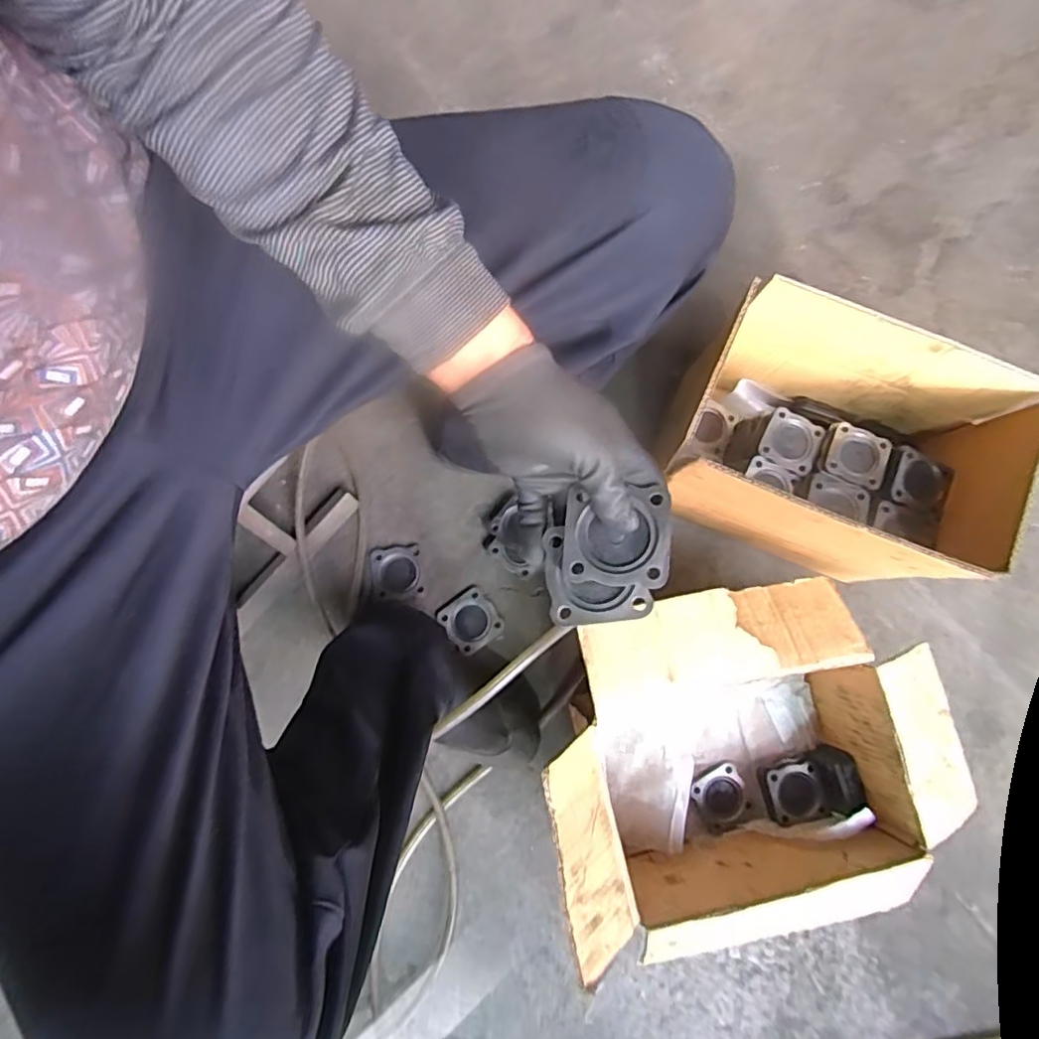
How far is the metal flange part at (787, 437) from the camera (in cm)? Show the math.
Edges: (765, 429), (818, 456)
Physical size ~ 7.2 cm
Apparent size = sqrt((818 - 765)**2 + (456 - 429)**2) = 59 px
Focal length ~ 600 px
Distance from the camera = focal length * physical size / apparent size = 600 * 7.2 / 59 = 73.2 cm
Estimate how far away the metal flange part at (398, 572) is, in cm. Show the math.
Edges: (397, 544), (397, 600)
Physical size ~ 7.2 cm
Apparent size = 600 - 544 = 56 px
Distance from the camera = focal length * physical size / apparent size = 600 * 7.2 / 56 = 77.1 cm
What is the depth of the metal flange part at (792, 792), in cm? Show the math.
Edges: (792, 758), (792, 826)
Physical size ~ 8.5 cm
Apparent size = 826 - 758 = 68 px
Distance from the camera = focal length * physical size / apparent size = 600 * 8.5 / 68 = 75.0 cm
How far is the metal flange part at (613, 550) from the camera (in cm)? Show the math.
Edges: (562, 540), (671, 540)
Physical size ~ 7.3 cm
Apparent size = 671 - 562 = 109 px
Distance from the camera = focal length * physical size / apparent size = 600 * 7.3 / 109 = 40.2 cm
